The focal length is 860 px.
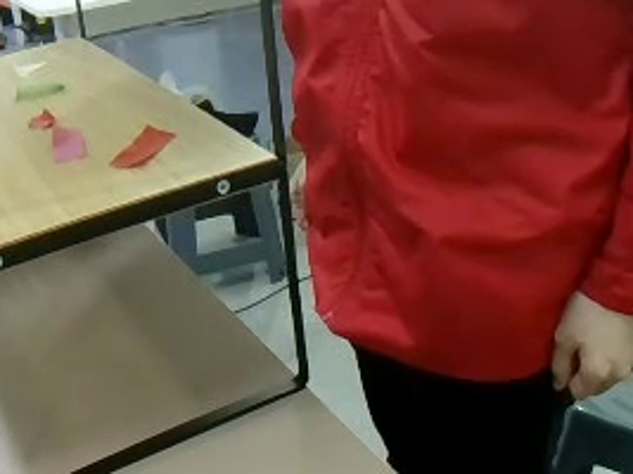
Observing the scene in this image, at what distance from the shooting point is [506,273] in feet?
1.93

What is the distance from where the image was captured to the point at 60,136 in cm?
54.2

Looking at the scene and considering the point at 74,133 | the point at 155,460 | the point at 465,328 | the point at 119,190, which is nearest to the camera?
the point at 119,190

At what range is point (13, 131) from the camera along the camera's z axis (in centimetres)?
56.4

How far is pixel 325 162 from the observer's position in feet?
2.24

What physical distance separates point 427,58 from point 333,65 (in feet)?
0.39

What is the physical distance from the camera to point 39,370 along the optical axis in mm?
596

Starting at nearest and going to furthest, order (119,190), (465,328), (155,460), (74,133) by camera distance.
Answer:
(119,190) < (155,460) < (74,133) < (465,328)

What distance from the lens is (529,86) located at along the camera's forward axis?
0.54m

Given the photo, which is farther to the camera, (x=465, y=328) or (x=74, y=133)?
(x=465, y=328)

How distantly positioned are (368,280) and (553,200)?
0.590 feet

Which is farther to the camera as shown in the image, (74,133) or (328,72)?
(328,72)

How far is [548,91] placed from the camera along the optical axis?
53.7 cm

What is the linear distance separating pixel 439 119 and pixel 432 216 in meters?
0.07

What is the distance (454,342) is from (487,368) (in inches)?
1.42

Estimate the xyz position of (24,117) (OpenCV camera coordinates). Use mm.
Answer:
(-209, -88, 587)

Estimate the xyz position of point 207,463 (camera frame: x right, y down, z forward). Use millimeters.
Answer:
(-67, 135, 499)

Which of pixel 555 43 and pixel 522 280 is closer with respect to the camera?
pixel 555 43

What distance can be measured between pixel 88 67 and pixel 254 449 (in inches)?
13.97

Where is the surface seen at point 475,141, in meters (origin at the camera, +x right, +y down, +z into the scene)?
(0.104, -0.065, 0.559)

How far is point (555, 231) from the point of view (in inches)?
22.10

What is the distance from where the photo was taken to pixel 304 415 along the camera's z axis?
0.53m

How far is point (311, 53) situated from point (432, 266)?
19.9 centimetres
